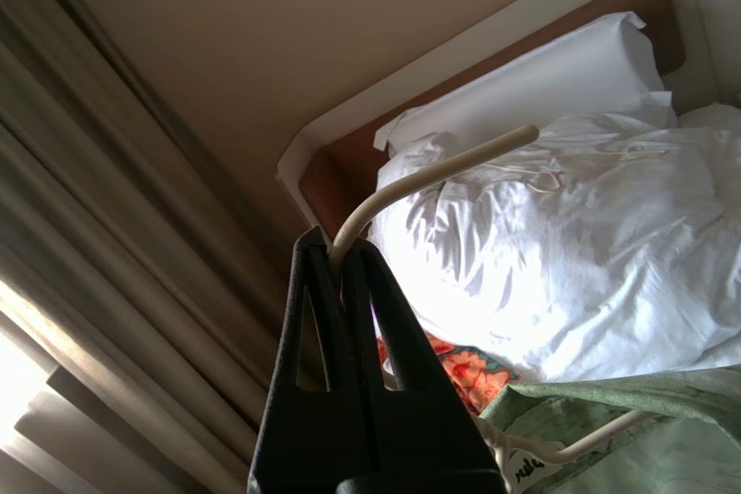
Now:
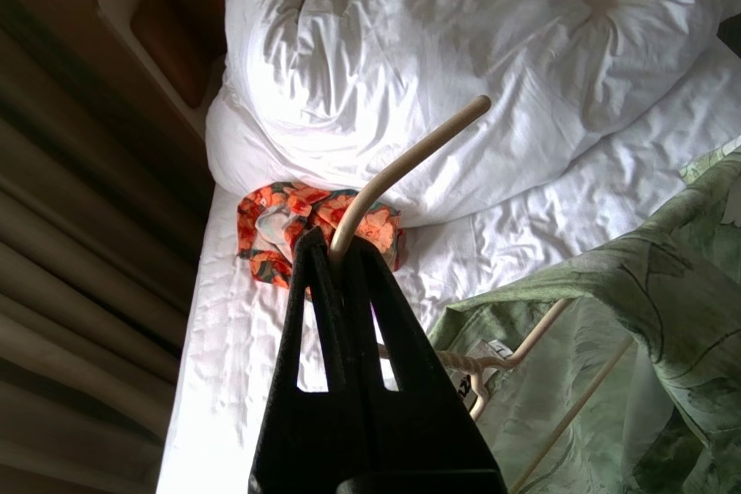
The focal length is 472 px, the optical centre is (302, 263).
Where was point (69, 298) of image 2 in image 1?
[212, 401]
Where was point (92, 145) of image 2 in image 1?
[251, 270]
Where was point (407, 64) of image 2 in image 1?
[531, 249]
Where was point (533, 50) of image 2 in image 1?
[656, 246]
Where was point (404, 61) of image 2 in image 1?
[528, 245]
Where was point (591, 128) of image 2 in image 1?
[724, 323]
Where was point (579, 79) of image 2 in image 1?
[708, 276]
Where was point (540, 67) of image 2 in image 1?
[663, 262]
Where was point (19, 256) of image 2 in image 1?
[181, 358]
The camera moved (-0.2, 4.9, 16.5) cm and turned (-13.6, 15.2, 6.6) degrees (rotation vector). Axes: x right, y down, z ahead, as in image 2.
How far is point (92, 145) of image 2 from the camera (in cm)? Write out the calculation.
Same point in image 1: (251, 270)
Lens distortion: small
With the camera's turn undone = (251, 270) rotated by (13.6, -15.2, -6.6) degrees = (108, 167)
Shift in y = 167 - 145 = 22 px
Pixels from centre = 167 - 263 = -96 px
Depth = (focal length × move down - pixels from centre × move ahead) / shift = (472 × 4.9 - (-96) × 16.5) / 22 = (2312.8 - (-1584)) / 22 = 3896.8 / 22 = 177.1 cm
